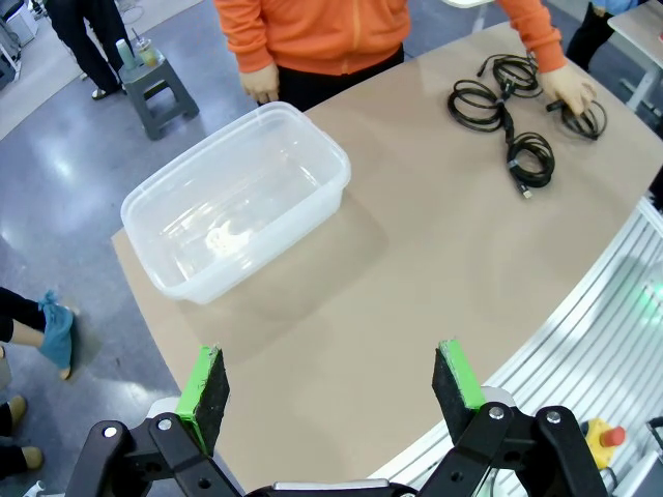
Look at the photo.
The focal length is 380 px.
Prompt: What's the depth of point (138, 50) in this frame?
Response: 1.527 metres

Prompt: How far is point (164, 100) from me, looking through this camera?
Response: 2.047 metres

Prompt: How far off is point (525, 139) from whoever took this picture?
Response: 0.628 metres

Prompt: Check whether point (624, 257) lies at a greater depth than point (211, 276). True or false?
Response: True

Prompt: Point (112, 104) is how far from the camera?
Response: 2.164 metres

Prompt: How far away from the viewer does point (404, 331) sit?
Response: 0.539 metres

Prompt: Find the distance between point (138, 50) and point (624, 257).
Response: 2.138 metres

